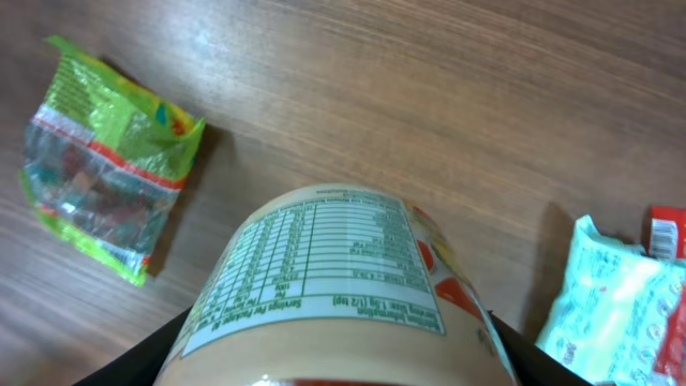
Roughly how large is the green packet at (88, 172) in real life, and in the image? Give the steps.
Real span ~ 14.4 cm
Endpoints: (54, 233), (138, 86)
Span in the image = sqrt((138 - 54)**2 + (233 - 86)**2) = 169 px
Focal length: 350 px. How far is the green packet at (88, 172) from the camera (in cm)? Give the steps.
Distance = focal length * real span / span in the image = 350 * 14.4 / 169 = 29.8 cm
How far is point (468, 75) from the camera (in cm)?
27.1
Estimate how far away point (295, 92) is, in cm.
28.6
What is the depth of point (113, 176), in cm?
28.1
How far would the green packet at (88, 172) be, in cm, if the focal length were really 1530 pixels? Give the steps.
Distance = focal length * real span / span in the image = 1530 * 14.4 / 169 = 130.4 cm
